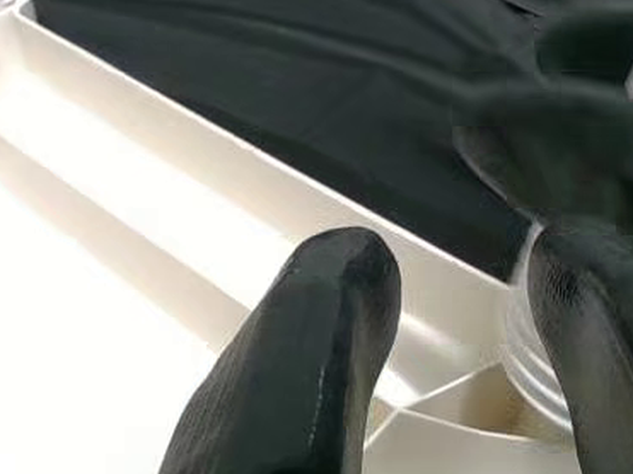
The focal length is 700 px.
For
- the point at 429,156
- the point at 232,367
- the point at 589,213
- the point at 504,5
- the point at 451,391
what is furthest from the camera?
the point at 504,5

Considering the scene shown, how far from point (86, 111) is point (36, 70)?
0.116 feet

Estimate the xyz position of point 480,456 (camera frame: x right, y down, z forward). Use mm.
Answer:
(41, 55, 172)

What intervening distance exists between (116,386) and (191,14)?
24.4 centimetres

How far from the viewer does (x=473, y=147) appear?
10.7 cm

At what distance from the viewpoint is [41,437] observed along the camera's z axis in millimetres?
193

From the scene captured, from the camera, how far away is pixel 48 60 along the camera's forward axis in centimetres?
31.1

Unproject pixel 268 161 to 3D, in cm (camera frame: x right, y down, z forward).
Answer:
(-1.6, -2.7, 24.7)

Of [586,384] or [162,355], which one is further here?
[162,355]

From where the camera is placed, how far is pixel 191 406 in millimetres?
70

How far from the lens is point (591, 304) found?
0.238 feet

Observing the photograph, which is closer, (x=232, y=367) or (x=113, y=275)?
(x=232, y=367)

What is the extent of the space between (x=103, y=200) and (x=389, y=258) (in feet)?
0.613

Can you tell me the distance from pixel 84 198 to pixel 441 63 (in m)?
0.195

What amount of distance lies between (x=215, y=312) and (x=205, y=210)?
2.35 inches

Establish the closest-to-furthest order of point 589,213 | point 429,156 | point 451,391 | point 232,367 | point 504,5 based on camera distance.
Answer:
point 232,367, point 589,213, point 451,391, point 429,156, point 504,5

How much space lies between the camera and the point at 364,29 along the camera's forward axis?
380 mm

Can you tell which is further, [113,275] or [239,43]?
[239,43]

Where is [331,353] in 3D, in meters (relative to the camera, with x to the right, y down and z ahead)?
(0.002, 0.011, 0.067)

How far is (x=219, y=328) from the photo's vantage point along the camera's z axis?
213 millimetres

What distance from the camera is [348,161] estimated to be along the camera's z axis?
290 millimetres

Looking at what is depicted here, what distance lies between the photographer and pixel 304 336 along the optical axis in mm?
68

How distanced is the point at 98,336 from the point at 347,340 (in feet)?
0.551
